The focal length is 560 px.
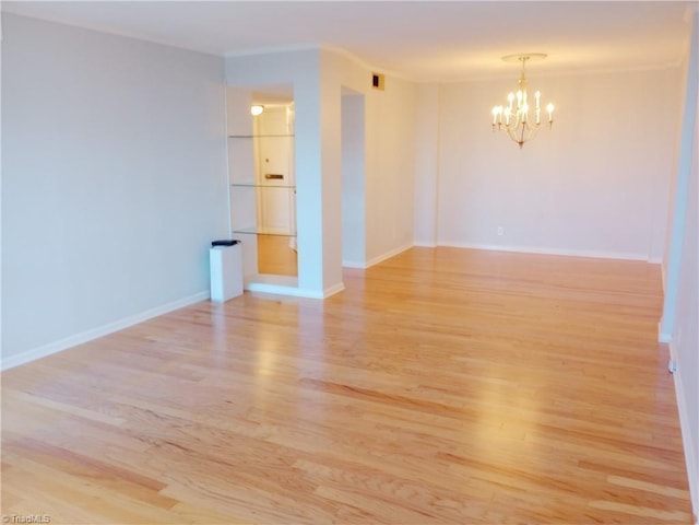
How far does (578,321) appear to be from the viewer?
4.71m

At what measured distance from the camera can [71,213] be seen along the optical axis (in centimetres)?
406

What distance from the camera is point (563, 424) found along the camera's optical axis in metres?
2.92

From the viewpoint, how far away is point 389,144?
7.23 metres

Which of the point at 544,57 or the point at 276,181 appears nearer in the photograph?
the point at 544,57

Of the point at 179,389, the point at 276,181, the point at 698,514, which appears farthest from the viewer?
the point at 276,181

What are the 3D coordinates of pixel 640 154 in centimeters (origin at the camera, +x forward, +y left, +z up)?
(705, -367, 136)

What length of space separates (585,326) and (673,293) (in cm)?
74

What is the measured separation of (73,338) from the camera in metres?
4.17

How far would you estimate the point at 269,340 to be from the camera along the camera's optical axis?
4266mm

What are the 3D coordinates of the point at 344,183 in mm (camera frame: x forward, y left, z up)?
(6719, 59, 951)

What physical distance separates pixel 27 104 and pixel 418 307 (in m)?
3.45

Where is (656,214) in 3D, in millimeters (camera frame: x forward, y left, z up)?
(7016, -3856, 596)

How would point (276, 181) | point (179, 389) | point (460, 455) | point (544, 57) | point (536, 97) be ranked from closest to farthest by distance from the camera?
point (460, 455) → point (179, 389) → point (544, 57) → point (536, 97) → point (276, 181)

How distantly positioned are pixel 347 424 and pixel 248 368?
40.8 inches

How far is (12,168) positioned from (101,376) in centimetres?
146

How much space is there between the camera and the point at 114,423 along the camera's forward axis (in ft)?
9.73

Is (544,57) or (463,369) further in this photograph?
(544,57)

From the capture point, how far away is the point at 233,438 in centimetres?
281

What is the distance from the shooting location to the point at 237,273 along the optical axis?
18.1 feet

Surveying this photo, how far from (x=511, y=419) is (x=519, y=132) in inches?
219

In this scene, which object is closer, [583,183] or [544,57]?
[544,57]

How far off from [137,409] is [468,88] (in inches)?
250
